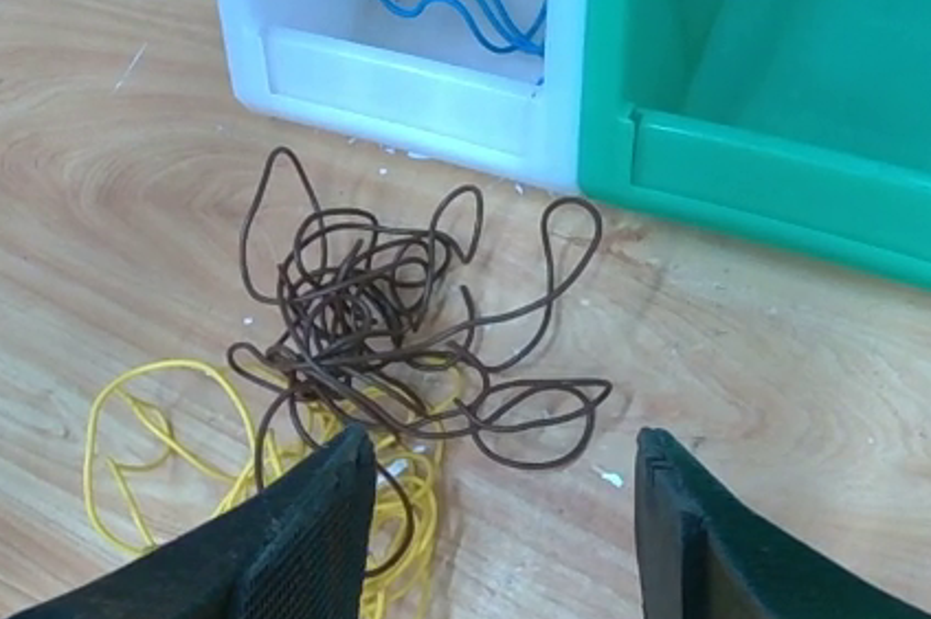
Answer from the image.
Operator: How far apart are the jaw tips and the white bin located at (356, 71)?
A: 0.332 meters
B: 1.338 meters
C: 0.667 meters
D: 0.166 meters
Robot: D: 0.166 meters
